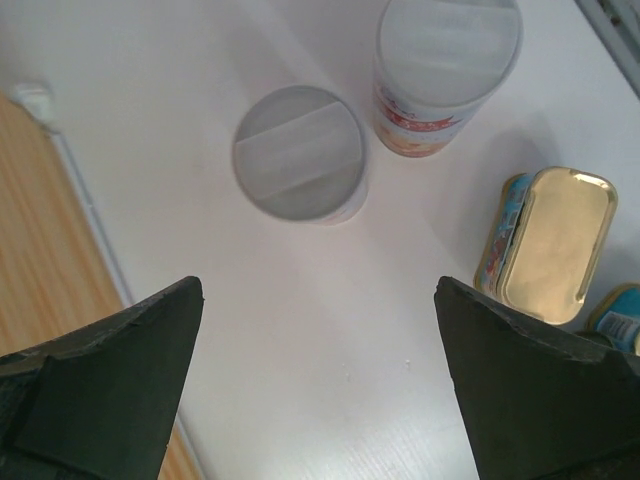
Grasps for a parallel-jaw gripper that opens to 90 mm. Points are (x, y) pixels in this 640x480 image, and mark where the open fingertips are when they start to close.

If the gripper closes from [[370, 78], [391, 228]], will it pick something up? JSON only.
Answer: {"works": false, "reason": "slips"}

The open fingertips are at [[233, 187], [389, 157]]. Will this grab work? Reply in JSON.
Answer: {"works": true}

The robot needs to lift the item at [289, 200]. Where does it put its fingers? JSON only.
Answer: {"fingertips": [[248, 218], [369, 111]]}

